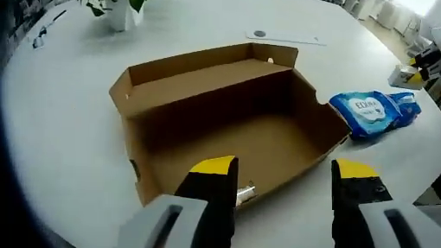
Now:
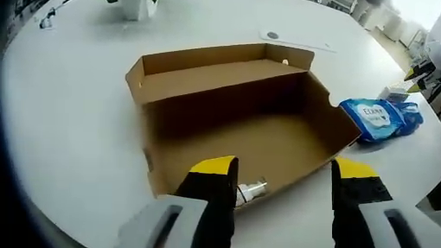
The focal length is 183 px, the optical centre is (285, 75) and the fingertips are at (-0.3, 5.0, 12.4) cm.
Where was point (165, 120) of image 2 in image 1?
[153, 129]
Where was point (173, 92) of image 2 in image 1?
[159, 100]
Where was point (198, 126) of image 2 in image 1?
[185, 133]
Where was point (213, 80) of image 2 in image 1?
[198, 85]
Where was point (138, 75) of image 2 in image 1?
[125, 87]
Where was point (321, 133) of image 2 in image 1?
[309, 132]
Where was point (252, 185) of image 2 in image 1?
[242, 189]
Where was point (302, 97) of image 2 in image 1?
[288, 95]
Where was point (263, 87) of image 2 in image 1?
[248, 89]
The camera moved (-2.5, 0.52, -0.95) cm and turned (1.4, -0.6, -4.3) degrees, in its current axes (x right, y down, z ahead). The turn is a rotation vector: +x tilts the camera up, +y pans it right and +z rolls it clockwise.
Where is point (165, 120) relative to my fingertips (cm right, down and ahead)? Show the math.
In image 1: (153, 129)
Lens distortion: too large to triangulate
Depth ≈ 21.4 cm
Right of the camera ≈ -17.1 cm
Down from the camera ≈ 6.4 cm
Offset = (right, down, depth) − fingertips = (-17.1, 6.4, 21.4) − (-0.3, 5.0, 12.4) = (-16.8, 1.4, 9.0) cm
Is that point where the fingertips would close? no
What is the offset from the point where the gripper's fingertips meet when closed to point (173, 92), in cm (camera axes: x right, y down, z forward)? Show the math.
In image 1: (159, 100)
Lens distortion: too large to triangulate
Depth ≈ 21.8 cm
Right of the camera ≈ -15.5 cm
Down from the camera ≈ 2.3 cm
Offset = (right, down, depth) − fingertips = (-15.5, 2.3, 21.8) − (-0.3, 5.0, 12.4) = (-15.2, -2.7, 9.4) cm
Is that point where the fingertips would close? no
